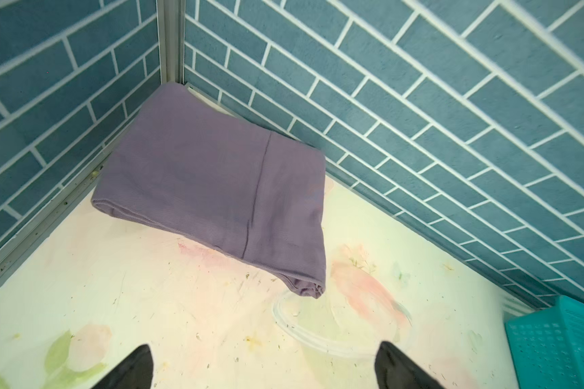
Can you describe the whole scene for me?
A folded purple-grey cloth item lies on a pale surface with faint floral patterns, in a corner with blue brick-patterned walls. Part of a teal basket shows at the right edge, and two dark gripper tips show at the bottom.
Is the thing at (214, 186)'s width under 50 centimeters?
yes
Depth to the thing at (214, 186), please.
Depth: 35.2 centimeters.
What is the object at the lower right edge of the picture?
It looks like a teal plastic basket, only partly in view.
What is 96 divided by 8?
96 divided by 8 is 12.
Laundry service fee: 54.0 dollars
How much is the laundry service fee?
54.0 dollars
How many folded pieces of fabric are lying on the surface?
There is one folded piece of fabric.
